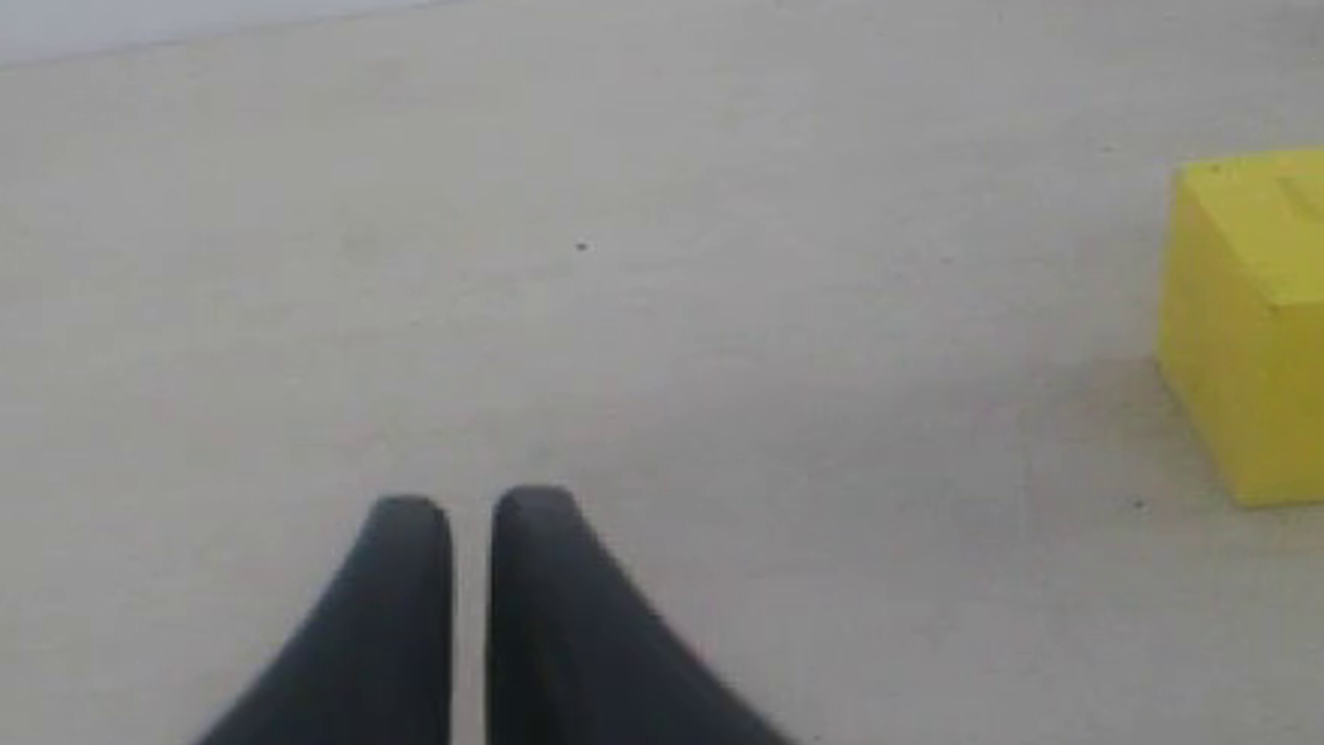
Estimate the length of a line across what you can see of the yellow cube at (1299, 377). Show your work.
Real size ~ 8.2 cm
Edges: (1299, 152), (1299, 499)
Apparent size = 499 - 152 = 347 px
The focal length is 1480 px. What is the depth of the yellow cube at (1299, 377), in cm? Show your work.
Distance = focal length * real size / apparent size = 1480 * 8.2 / 347 = 35.0 cm
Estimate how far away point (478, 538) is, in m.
0.105
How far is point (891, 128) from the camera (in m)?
0.522
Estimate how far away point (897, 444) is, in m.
0.385
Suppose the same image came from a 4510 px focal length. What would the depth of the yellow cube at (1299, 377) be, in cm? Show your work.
Distance = focal length * real size / apparent size = 4510 * 8.2 / 347 = 106.6 cm
